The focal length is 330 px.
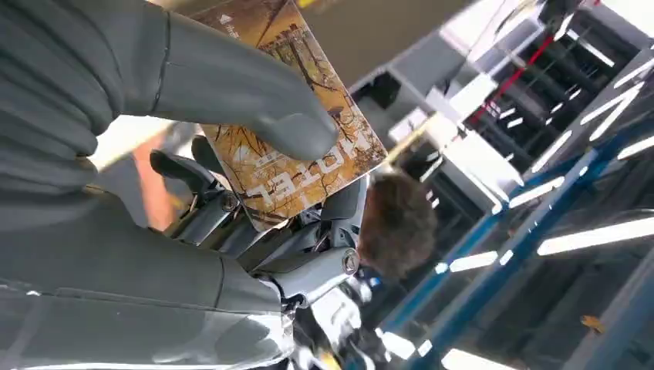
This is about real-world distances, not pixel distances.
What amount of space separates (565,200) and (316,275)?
3818mm

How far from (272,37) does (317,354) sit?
1.776 meters

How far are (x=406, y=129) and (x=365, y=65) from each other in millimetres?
2975

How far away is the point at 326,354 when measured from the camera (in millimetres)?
1663

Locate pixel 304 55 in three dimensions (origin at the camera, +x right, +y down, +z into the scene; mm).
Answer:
(-8, -47, 119)

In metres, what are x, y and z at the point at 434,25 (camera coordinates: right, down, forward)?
(0.123, -0.186, 0.380)

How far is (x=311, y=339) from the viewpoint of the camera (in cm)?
168.7

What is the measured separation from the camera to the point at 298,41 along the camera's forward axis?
0.119 m

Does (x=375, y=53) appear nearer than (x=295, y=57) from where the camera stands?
No

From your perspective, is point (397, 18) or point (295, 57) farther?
point (397, 18)

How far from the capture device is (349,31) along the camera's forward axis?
383 mm

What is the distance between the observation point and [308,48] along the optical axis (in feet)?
0.391

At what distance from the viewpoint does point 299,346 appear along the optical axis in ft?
5.488

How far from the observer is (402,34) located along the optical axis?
0.375 meters

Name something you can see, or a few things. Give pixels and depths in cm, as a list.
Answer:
- card [299, 183]: 12.1 cm

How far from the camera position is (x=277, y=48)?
0.118 meters

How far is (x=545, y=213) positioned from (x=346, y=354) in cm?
253.5
